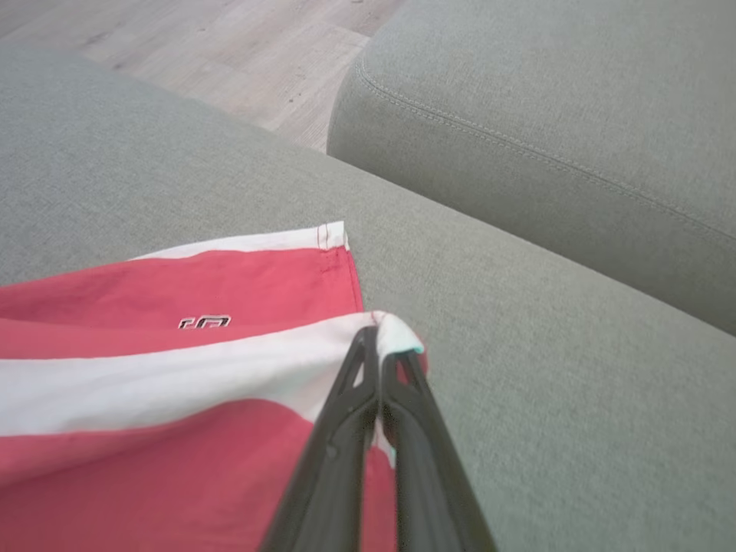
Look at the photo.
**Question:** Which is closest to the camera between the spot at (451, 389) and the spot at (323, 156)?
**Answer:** the spot at (451, 389)

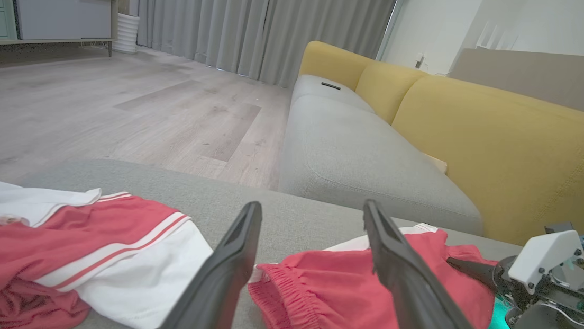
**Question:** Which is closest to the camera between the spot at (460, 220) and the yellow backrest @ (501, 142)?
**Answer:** the spot at (460, 220)

